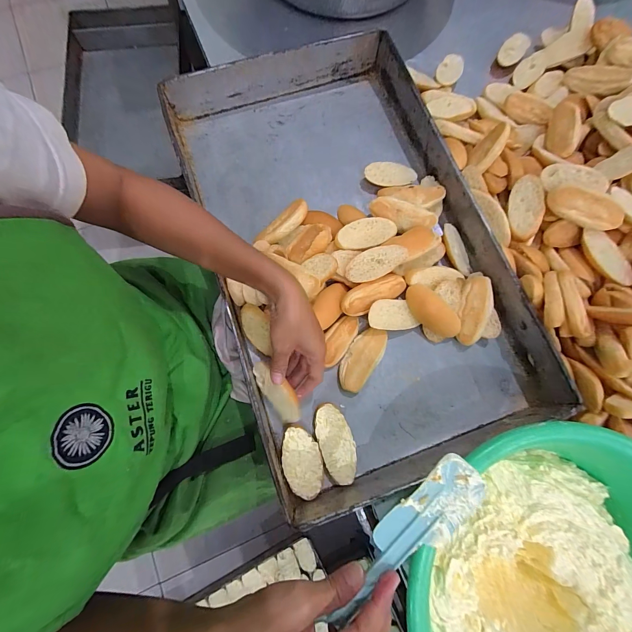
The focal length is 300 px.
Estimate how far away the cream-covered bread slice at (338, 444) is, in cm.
37.9
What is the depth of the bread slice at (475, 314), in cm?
41.1
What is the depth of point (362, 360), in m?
0.395
